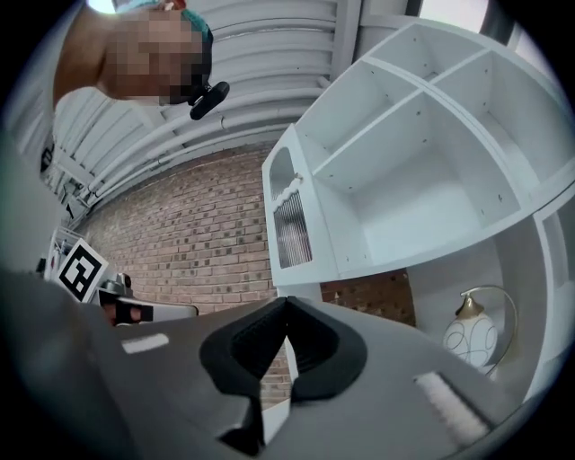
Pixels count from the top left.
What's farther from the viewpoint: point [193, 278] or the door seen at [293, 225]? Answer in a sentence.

Of the two, point [193, 278] and the door seen at [293, 225], the farther is point [193, 278].

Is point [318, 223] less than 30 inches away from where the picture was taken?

Yep

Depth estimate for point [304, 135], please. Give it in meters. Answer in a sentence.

The range from the camera to point [304, 135] is 0.531 meters.

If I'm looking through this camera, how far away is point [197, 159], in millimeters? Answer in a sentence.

Measured from the camera, point [197, 159] is 1179 millimeters away.

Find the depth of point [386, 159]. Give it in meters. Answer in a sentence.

Seen from the camera, point [386, 159] lies at a depth of 0.350 meters.

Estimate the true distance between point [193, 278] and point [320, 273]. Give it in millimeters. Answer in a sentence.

The estimated distance from point [320, 273] to point [193, 278] is 856 millimeters.

